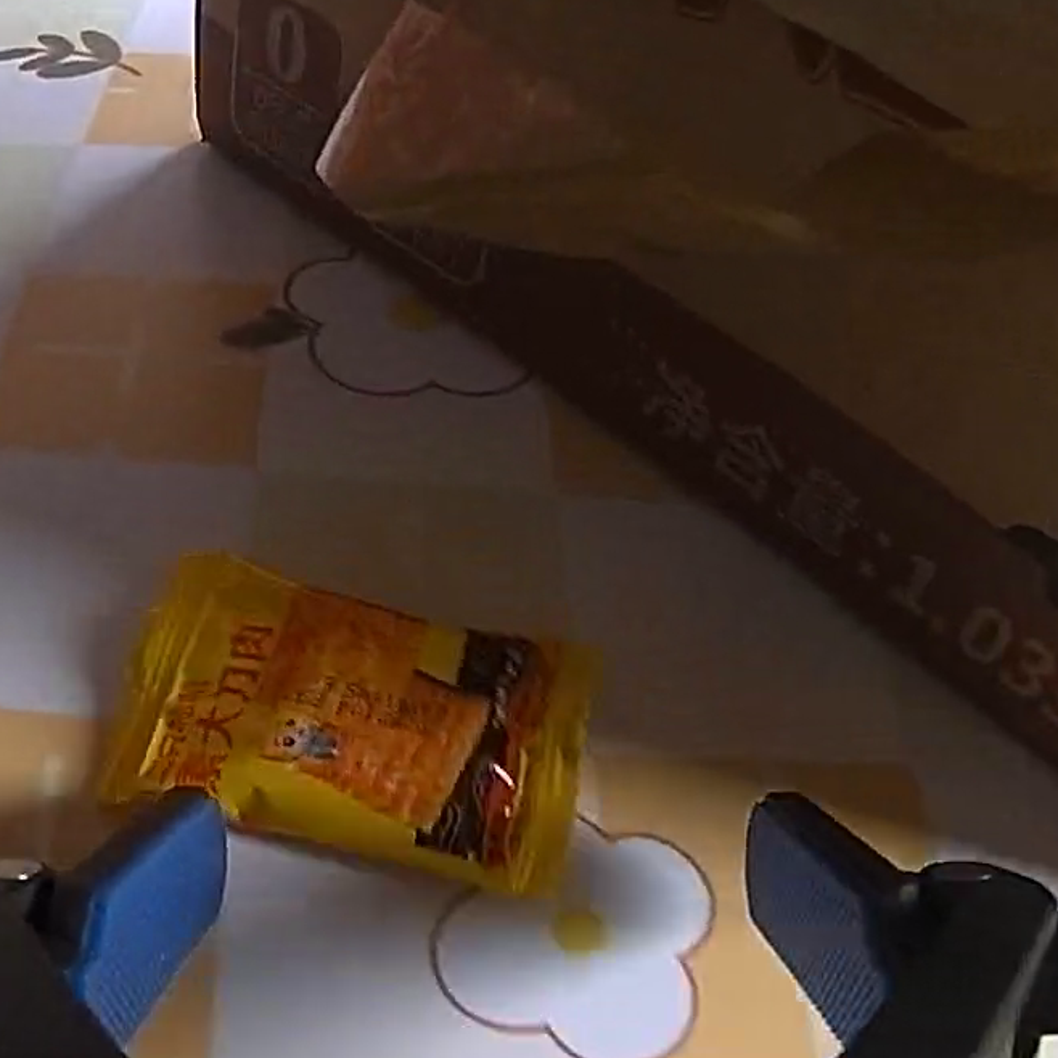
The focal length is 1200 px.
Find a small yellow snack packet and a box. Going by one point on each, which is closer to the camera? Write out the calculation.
Small yellow snack packet: pixel (352, 721), depth: about 17.3 cm
Box: pixel (971, 21), depth: about 13.3 cm
Depths: 13.3 < 17.3
Closer: box
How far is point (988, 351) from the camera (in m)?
0.164
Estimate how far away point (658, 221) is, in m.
0.134
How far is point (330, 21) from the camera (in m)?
0.230
